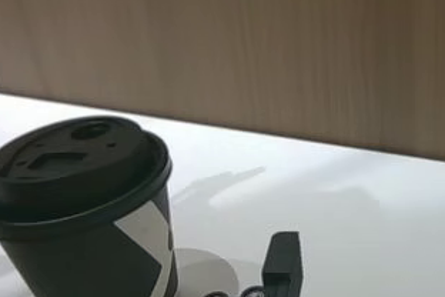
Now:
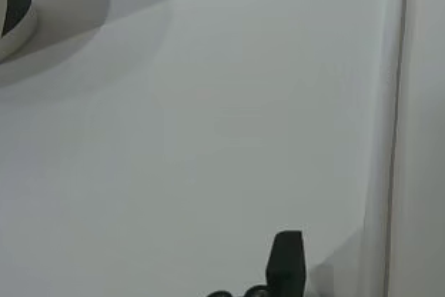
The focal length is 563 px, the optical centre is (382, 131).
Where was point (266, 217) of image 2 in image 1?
out of view
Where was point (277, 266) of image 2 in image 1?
on the gripper
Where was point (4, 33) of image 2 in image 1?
out of view
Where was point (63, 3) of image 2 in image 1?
[197, 282]
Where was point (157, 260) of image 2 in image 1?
out of view
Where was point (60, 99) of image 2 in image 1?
out of view
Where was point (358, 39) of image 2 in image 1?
out of view
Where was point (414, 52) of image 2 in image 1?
out of view
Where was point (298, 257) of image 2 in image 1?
on the gripper
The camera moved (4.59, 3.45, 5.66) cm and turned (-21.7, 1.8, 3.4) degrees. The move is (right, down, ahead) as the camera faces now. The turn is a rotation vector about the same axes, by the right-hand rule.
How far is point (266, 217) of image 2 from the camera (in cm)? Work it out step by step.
In image 1: out of view, so can't triangulate
Estimated depth ≈ 20.8 cm
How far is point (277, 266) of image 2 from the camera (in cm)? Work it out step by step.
In image 1: it moves with the camera, so can't triangulate
Estimated depth ≈ 15.7 cm
